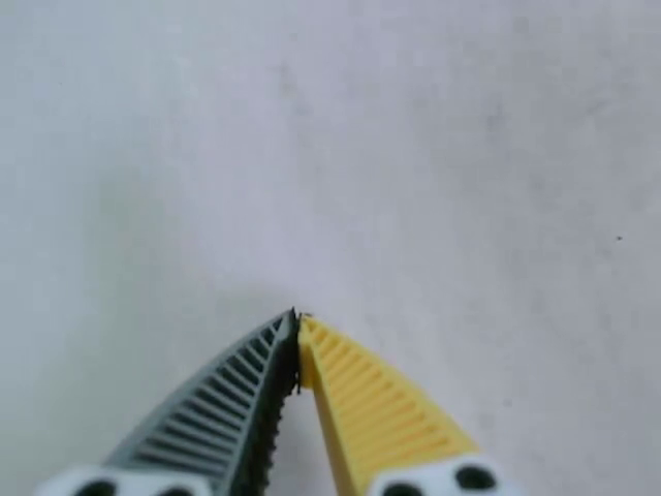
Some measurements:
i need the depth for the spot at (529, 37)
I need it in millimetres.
154
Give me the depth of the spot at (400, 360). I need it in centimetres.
14.5
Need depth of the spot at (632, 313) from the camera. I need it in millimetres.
133
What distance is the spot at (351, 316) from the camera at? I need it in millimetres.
150
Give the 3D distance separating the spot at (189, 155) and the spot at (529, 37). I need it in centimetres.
12.6
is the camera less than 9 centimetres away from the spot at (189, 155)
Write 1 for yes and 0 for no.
0
